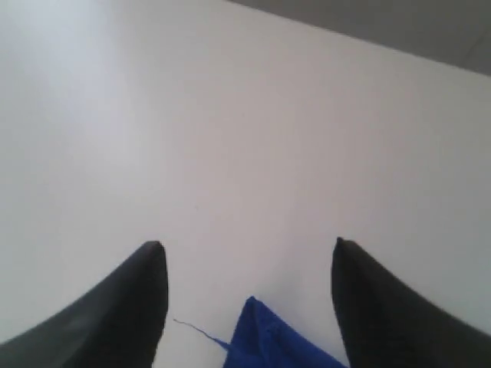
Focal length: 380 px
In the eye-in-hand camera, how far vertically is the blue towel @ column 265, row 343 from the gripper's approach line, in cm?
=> 10.4 cm down
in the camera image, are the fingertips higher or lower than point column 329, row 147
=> lower
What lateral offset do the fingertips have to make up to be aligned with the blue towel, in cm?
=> 1.1 cm right
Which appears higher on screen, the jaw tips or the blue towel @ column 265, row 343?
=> the jaw tips
